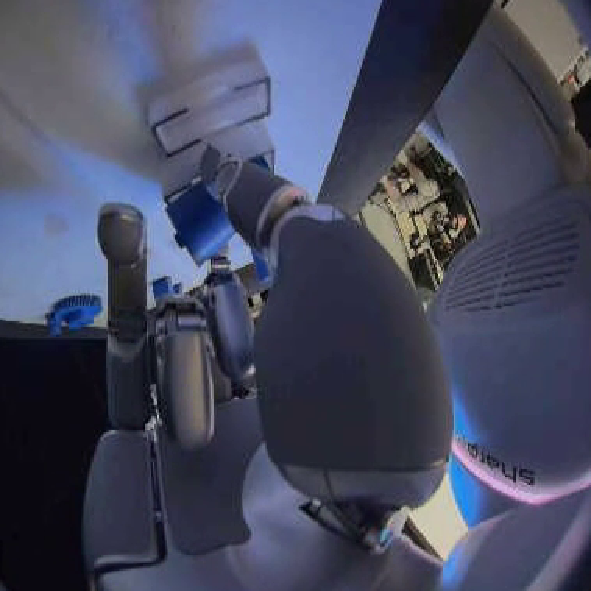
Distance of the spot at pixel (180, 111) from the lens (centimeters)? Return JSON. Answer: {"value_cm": 6.5}
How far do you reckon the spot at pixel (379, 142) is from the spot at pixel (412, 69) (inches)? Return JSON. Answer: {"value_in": 3.2}
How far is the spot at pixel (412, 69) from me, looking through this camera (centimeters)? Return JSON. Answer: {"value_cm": 11.0}
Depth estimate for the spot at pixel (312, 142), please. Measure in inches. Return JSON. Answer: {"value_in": 5.7}
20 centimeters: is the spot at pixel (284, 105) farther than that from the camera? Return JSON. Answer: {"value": false}
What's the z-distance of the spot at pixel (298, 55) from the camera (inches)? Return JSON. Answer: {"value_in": 3.1}
